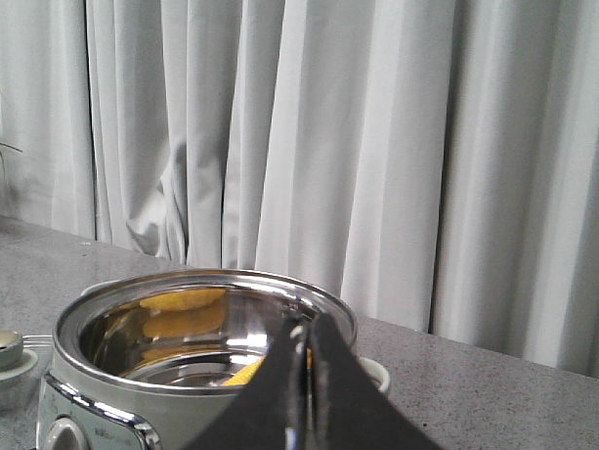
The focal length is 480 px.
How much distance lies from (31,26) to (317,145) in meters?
0.784

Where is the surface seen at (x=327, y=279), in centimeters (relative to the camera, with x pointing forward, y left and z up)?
(81.7, -4.8, -9.3)

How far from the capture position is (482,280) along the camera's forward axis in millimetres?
678

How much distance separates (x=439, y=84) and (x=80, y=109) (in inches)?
30.51

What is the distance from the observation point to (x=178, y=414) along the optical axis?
11.12 inches

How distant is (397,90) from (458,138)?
11.0 cm

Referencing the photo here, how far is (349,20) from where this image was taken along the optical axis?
73.7 centimetres

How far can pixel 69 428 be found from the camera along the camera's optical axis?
11.79 inches

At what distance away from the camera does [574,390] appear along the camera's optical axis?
0.584 meters

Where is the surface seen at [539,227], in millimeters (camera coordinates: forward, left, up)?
(648, -326, -3)

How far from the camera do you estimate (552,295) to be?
63.6 cm

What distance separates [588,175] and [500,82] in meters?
0.160

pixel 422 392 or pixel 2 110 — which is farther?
pixel 2 110

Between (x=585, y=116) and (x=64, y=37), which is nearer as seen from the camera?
(x=585, y=116)

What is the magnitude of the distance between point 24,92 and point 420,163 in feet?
3.198

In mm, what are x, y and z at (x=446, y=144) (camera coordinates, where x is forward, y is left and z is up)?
(691, -213, 117)

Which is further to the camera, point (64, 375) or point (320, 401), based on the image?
point (64, 375)

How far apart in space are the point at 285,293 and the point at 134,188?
25.21 inches

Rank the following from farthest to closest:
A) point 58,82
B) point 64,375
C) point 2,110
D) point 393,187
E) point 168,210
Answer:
point 2,110 > point 58,82 > point 168,210 > point 393,187 > point 64,375

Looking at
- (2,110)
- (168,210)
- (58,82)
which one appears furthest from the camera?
(2,110)

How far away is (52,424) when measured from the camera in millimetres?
314

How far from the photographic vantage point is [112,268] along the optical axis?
921 mm

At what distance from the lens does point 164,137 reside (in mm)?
1007
